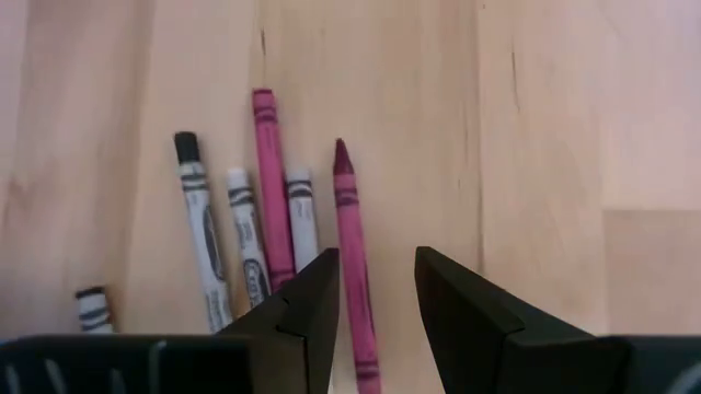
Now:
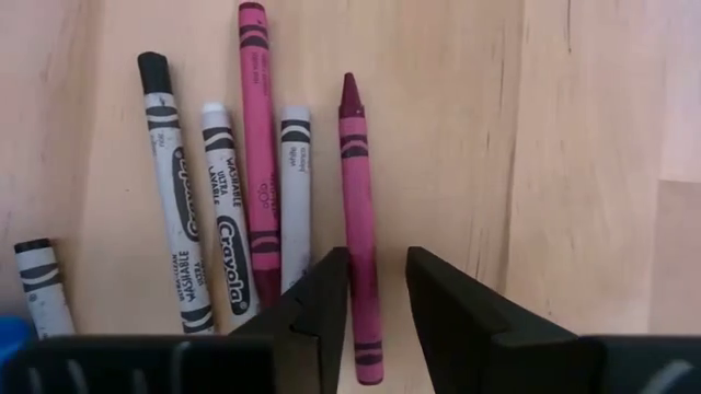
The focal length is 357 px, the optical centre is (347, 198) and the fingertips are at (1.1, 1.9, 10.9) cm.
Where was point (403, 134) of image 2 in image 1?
[386, 184]
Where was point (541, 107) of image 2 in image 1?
[500, 156]
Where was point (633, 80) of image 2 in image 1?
[572, 130]
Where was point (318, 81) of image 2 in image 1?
[317, 146]
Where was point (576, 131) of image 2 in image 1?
[530, 174]
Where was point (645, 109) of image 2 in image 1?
[584, 153]
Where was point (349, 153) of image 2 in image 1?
[342, 203]
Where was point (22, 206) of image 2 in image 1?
[80, 260]
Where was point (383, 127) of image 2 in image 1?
[373, 179]
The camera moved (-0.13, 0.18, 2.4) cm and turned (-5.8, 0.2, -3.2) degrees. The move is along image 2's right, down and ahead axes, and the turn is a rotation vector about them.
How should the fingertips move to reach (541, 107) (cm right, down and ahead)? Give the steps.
Match in image 1: (500, 156)
Lens distortion: small
Corrected for the turn = (500, 156) rotated by (5.8, -0.2, 3.2) degrees = (504, 128)
Shift in x = 504 - 541 = -37 px
Pixels from centre = 504 - 347 = 157 px
Depth = (focal length * move right - pixels from centre * move ahead) / shift = (357 * (-0.13) - 157 * 2.4) / (-37) = (-46.41 - 376.8) / (-37) = -423.21 / (-37) = 11.4 cm
Right of the camera = (x - centre x) * depth / focal length = (541 - 347) * 11.4 / 357 = 6.2 cm
Down from the camera = (y - centre y) * depth / focal length = (107 - 198) * 11.4 / 357 = -2.9 cm
Offset = (right, down, depth) - fingertips = (6.2, -2.9, 11.4) - (1.1, 1.9, 10.9) = (5.1, -4.8, 0.5) cm
Is that point where the fingertips would close? no
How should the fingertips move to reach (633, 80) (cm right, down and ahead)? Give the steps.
Match in image 1: (572, 130)
Lens distortion: small
Corrected for the turn = (572, 130) rotated by (5.8, -0.2, 3.2) degrees = (580, 105)
Shift in x = 580 - 633 = -53 px
Pixels from centre = 580 - 347 = 233 px
Depth = (focal length * move right - pixels from centre * move ahead) / shift = (357 * (-0.13) - 233 * 2.4) / (-53) = (-46.41 - 559.2) / (-53) = -605.61 / (-53) = 11.4 cm
Right of the camera: about 9.3 cm
Down from the camera: about -3.8 cm
Offset = (right, down, depth) - fingertips = (9.3, -3.8, 11.4) - (1.1, 1.9, 10.9) = (8.2, -5.7, 0.5) cm
Is that point where the fingertips would close? no
